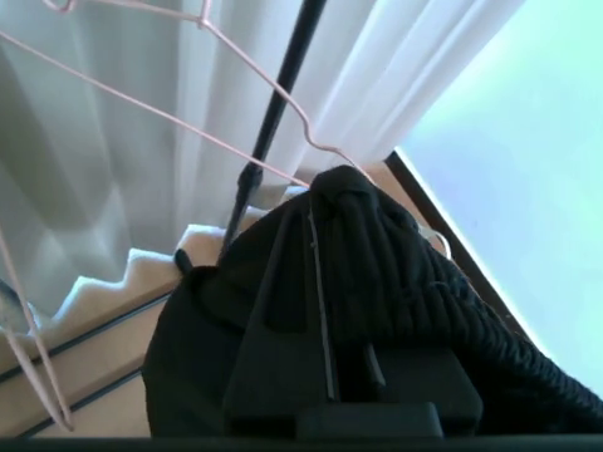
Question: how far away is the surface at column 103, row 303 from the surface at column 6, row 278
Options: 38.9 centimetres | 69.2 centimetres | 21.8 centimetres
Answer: 38.9 centimetres

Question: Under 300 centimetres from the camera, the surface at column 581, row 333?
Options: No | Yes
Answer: Yes

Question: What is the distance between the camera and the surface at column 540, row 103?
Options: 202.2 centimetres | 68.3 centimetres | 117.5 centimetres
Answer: 117.5 centimetres

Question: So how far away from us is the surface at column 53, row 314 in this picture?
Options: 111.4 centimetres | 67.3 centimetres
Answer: 111.4 centimetres

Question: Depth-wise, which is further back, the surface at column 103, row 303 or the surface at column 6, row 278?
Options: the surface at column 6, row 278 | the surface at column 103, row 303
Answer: the surface at column 103, row 303

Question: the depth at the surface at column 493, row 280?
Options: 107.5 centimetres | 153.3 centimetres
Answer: 153.3 centimetres

